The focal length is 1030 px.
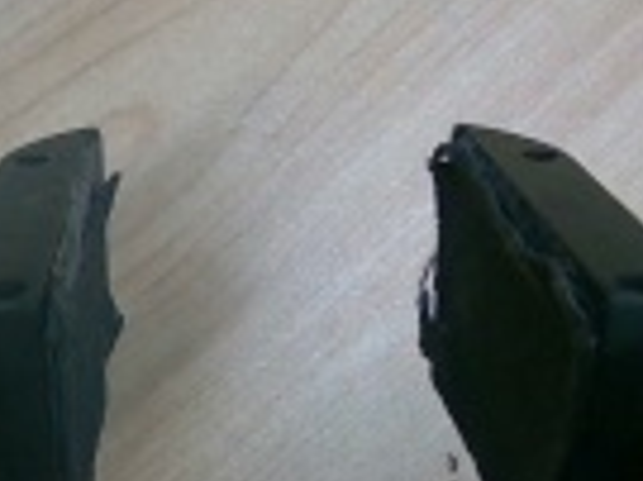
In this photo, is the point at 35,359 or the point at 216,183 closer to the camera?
the point at 35,359

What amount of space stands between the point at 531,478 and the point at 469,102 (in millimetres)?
79

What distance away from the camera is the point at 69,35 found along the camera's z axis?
0.138m

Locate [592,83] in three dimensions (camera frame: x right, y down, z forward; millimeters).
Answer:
(41, -24, 165)

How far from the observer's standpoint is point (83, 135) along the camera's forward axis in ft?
0.363

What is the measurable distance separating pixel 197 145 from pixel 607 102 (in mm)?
65

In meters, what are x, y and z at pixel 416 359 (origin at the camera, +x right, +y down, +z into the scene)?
(0.013, 0.017, 0.154)

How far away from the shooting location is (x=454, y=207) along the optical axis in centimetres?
10.7

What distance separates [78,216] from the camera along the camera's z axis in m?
0.095

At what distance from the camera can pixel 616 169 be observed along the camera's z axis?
16.6cm

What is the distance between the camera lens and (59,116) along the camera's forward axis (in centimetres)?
13.8

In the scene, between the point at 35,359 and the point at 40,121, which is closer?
the point at 35,359

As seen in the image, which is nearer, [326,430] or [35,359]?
[35,359]

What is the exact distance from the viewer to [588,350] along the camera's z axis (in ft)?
0.260

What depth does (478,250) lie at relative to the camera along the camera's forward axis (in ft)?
0.328

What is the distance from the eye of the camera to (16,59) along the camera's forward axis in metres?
0.136

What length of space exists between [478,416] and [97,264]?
0.042 metres

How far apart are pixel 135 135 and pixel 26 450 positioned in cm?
7.0

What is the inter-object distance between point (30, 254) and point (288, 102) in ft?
0.231

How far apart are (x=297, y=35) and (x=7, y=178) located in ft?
0.205

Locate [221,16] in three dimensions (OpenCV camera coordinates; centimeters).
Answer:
(-1.5, -3.2, 14.6)
